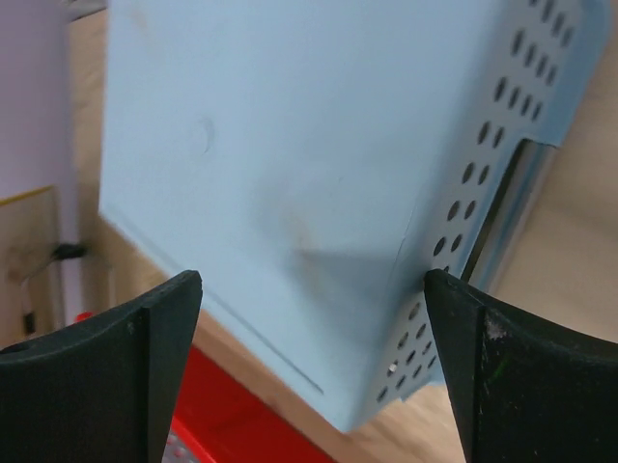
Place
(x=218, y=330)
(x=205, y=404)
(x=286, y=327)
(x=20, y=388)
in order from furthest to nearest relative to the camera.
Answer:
(x=218, y=330) > (x=205, y=404) > (x=286, y=327) > (x=20, y=388)

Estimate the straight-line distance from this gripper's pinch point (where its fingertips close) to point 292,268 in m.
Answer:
0.016

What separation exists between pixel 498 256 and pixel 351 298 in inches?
3.45

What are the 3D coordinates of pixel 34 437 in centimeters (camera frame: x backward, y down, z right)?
(-6.7, 3.6, -5.0)

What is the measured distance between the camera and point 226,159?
0.598 ft

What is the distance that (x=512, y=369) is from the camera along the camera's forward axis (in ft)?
0.264

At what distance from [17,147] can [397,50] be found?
2.037 ft

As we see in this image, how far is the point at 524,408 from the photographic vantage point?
76mm

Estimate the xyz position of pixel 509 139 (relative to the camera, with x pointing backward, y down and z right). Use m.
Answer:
(-0.138, -0.036, 0.071)

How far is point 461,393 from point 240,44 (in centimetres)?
16.2

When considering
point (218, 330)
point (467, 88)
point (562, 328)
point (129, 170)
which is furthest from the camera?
point (218, 330)

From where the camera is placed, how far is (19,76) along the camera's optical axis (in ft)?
1.714

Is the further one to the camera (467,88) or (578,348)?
(467,88)

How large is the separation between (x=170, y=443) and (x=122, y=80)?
286 mm

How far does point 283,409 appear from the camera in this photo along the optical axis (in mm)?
317

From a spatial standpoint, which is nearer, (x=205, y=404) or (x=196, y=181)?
(x=196, y=181)

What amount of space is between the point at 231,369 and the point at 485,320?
0.312m

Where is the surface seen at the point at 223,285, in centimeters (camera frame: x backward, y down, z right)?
(-19.8, 2.5, -4.8)

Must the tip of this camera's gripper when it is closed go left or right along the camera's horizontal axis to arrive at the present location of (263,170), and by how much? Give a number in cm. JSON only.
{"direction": "left", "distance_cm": 2.2}

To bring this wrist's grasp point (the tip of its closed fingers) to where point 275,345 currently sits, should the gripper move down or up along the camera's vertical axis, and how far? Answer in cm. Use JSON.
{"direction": "down", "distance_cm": 3.5}

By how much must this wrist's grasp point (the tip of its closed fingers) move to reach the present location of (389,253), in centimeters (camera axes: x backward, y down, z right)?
(1.9, -1.0, 2.7)

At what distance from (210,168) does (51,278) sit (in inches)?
18.06

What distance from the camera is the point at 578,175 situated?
0.165 m

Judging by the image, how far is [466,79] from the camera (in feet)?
0.358

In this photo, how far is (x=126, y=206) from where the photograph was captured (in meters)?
0.268

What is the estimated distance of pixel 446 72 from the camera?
112mm
